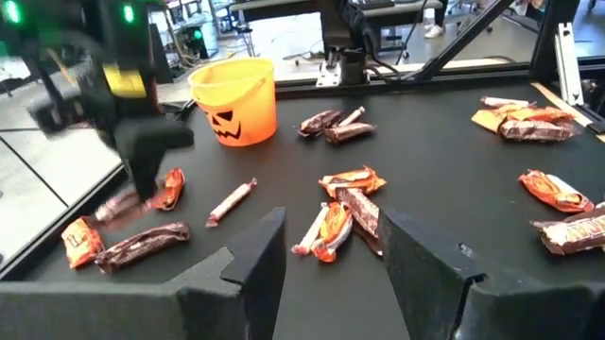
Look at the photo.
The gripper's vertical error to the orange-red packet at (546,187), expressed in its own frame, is 7.4 cm down.
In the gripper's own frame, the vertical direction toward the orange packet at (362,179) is down.
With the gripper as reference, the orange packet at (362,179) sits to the right.
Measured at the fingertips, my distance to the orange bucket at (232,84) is 39.6 cm.
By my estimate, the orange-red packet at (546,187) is 33.4 cm from the camera.
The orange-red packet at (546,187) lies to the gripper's right.
